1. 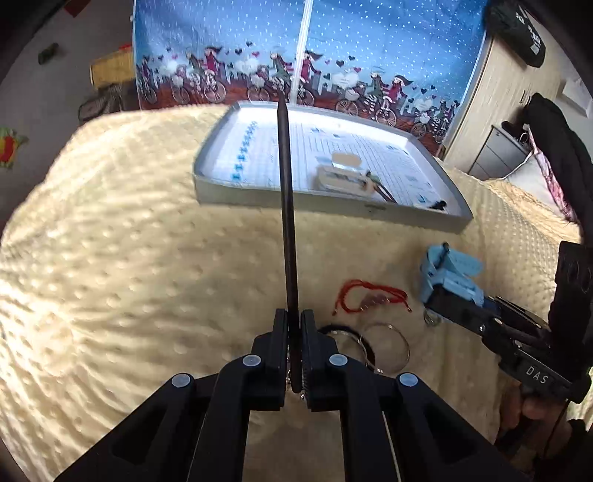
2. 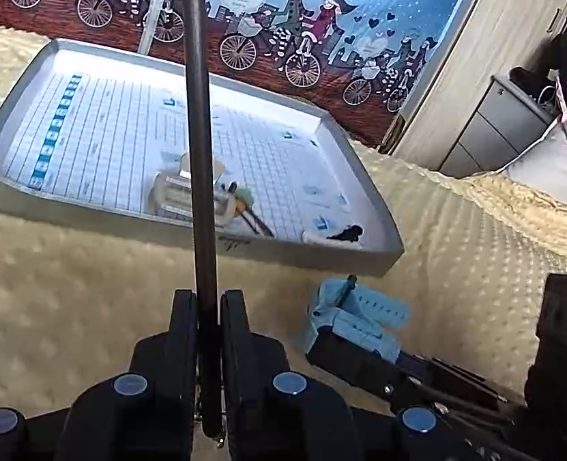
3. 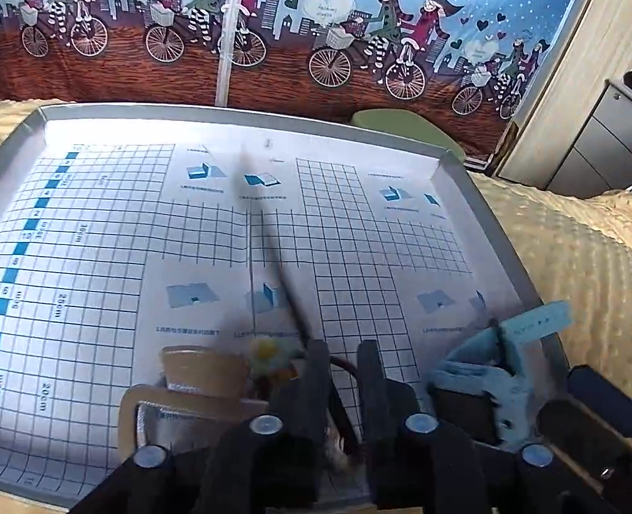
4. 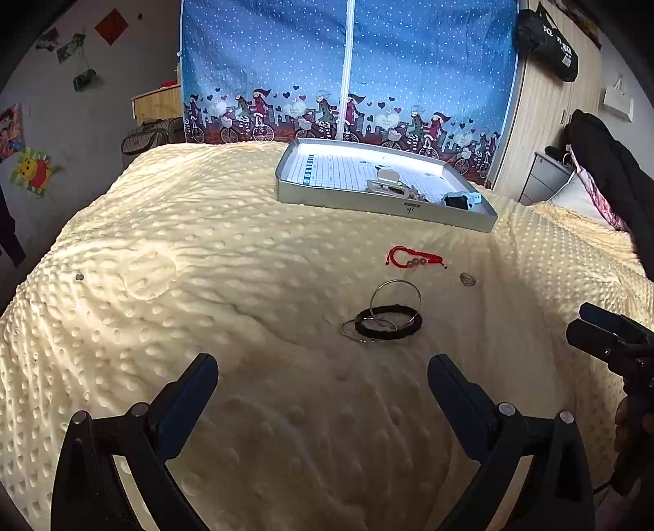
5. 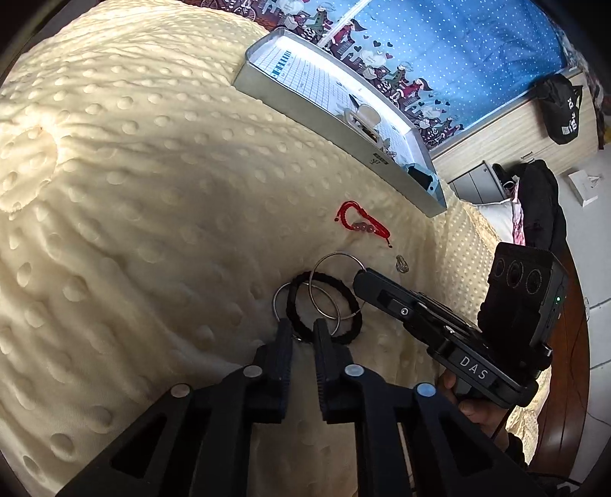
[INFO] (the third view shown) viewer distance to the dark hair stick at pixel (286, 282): 21.2 cm.
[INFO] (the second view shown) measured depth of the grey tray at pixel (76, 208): 24.6 cm.
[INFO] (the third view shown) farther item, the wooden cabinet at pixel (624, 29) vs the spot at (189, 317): The wooden cabinet at pixel (624, 29).
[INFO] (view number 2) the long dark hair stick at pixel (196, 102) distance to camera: 10.1 cm.
